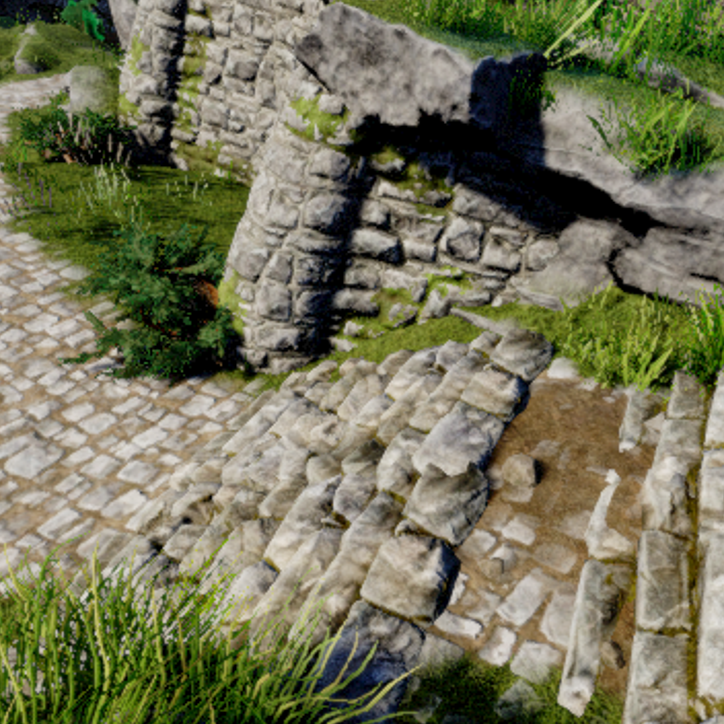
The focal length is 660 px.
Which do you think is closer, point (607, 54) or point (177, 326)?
point (607, 54)

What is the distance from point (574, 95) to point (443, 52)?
1.56 meters

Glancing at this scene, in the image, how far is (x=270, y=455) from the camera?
6349 millimetres

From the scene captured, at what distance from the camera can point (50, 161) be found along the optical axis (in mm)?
13748

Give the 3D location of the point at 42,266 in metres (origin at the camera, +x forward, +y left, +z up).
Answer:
(10.35, 4.67, 1.37)

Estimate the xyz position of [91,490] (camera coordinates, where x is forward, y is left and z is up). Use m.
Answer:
(6.85, 2.68, -1.32)

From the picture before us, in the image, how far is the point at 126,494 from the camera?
675 cm

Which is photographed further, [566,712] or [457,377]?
[457,377]

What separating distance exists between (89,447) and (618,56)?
7.17 m

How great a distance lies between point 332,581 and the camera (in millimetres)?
4265

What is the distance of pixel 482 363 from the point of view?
6.64 meters

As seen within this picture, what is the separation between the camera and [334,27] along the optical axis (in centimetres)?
691

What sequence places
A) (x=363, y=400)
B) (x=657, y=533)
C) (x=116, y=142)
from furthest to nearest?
(x=116, y=142) → (x=363, y=400) → (x=657, y=533)

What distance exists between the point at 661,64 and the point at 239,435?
18.8 ft

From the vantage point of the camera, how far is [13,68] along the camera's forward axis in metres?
23.4

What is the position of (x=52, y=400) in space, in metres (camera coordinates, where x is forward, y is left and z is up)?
(8.06, 3.57, -0.48)

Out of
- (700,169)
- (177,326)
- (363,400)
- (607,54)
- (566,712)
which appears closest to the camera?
(566,712)

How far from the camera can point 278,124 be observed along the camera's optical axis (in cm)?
788

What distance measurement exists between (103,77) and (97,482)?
11.6 metres

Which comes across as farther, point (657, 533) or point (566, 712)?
point (657, 533)

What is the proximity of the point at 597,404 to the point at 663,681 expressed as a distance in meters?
2.83

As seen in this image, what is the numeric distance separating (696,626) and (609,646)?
20.4 inches

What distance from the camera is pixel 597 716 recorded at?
3.29 meters
